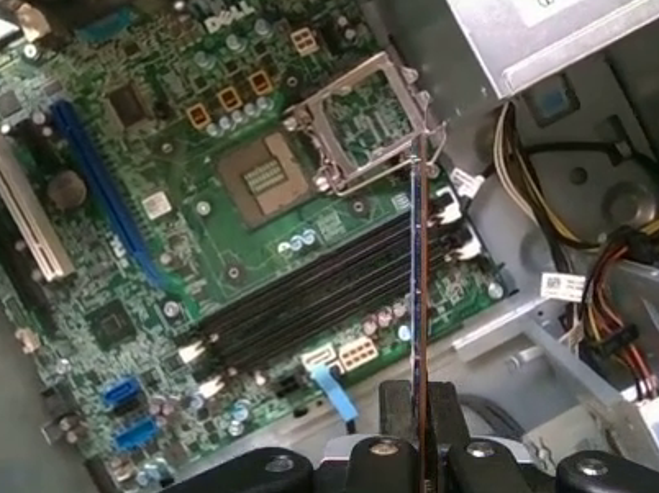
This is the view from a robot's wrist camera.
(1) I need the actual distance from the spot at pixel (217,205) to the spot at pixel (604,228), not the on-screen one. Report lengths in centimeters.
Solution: 21.1 centimetres
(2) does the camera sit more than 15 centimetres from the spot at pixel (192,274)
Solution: yep
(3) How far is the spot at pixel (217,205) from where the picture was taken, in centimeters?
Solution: 35.0 centimetres
